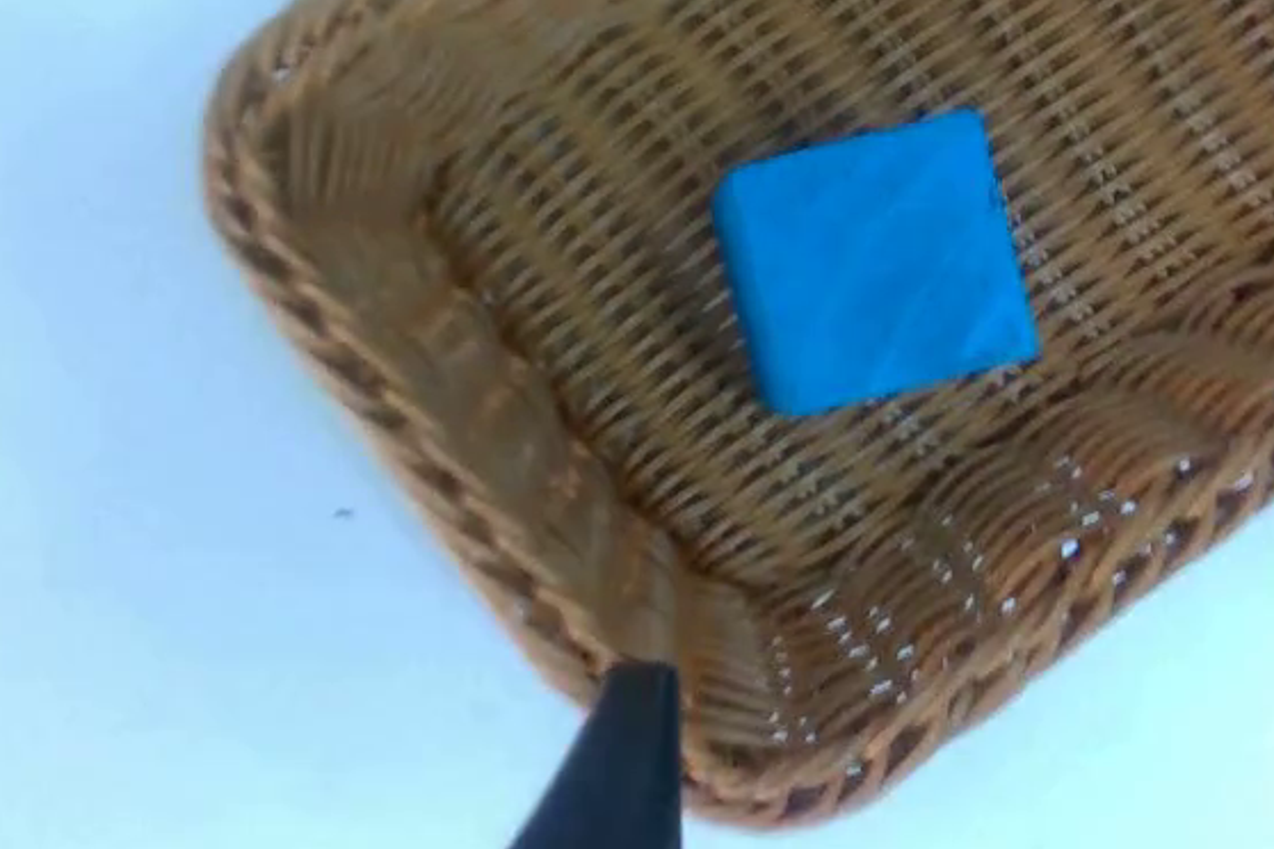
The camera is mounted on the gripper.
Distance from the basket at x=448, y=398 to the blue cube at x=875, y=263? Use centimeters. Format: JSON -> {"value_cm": 9.1}
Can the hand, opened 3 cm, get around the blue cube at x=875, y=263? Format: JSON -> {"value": false}
